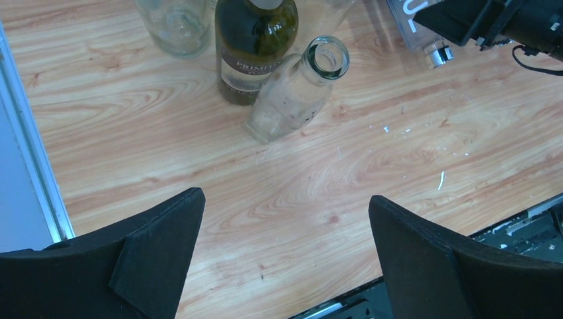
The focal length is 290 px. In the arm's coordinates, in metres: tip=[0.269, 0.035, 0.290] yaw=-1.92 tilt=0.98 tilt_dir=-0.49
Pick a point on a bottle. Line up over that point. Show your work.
Bottle: at (294, 94)
Going straight down, the gripper lands at: (248, 192)
Error right in the image ~ 0.018 m
Error up in the image ~ 0.078 m
Image right, in the arm's axes = (cos(yaw), sin(yaw)) = (cos(-1.92), sin(-1.92)) = (-0.342, -0.940)
Image up, in the arm's axes = (-sin(yaw), cos(yaw)) = (0.940, -0.342)
Move = error right * image right + error up * image up = 0.018 * (-0.342, -0.940) + 0.078 * (0.940, -0.342) = (0.067, -0.044) m
New position = tip + move = (0.269, 0.035) + (0.067, -0.044) = (0.336, -0.009) m
Distance to move = sqrt(0.067**2 + (-0.044)**2) = 0.080 m
Lined up already (within 0.02 m)? 0.080 >= 0.02, so no
